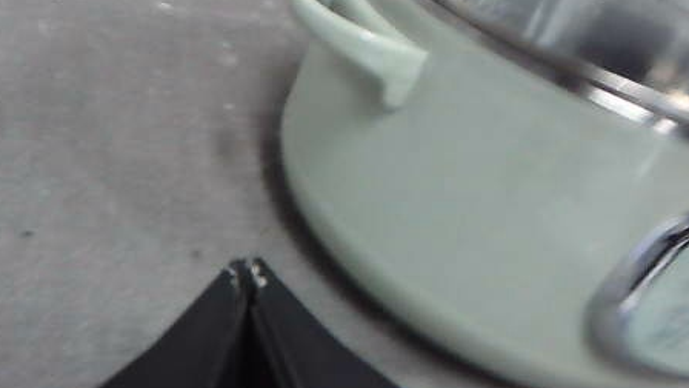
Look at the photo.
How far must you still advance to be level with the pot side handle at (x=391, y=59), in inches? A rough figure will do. I'd say 5 inches.
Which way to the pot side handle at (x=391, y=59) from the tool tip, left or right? That's right.
